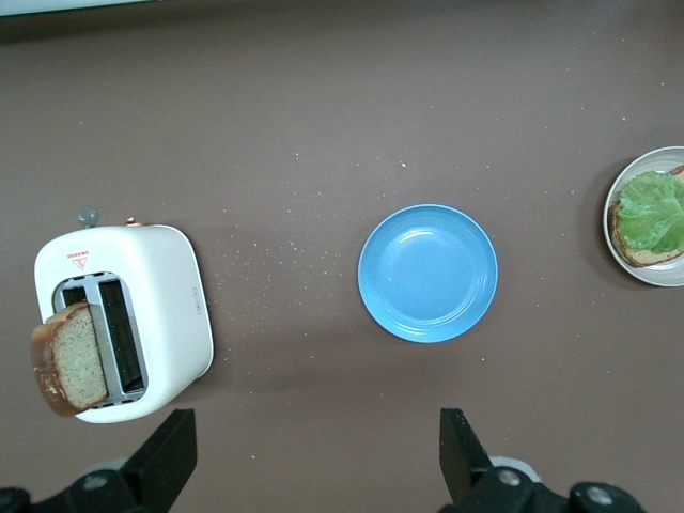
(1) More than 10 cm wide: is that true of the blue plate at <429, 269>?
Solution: Yes
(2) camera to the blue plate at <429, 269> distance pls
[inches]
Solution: About 23.7 in
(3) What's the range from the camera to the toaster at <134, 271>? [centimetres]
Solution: About 45.3 cm
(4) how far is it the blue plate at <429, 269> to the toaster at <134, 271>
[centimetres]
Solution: About 38.4 cm
